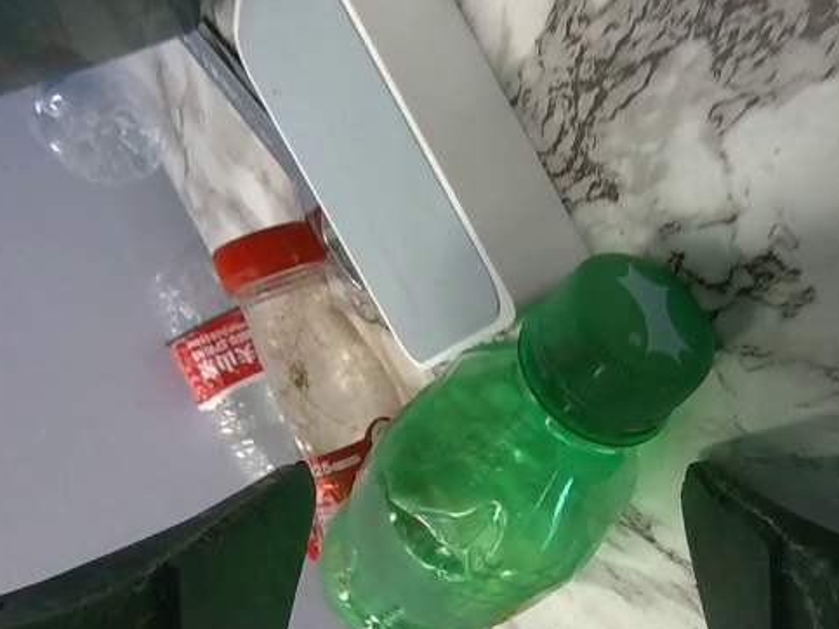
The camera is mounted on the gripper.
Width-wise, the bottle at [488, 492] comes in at 5 centimeters.
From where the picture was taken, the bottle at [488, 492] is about 13 centimeters away.
